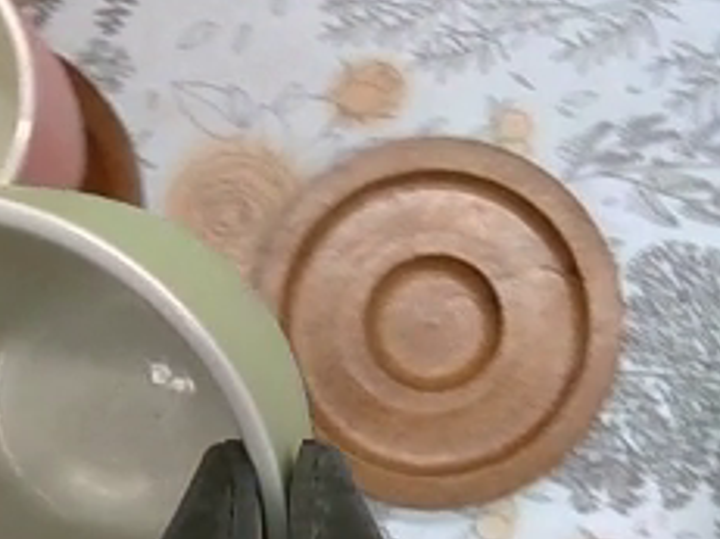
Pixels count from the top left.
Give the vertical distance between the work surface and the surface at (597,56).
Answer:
about 0mm
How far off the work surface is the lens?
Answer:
about 371mm
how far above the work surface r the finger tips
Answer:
about 221mm
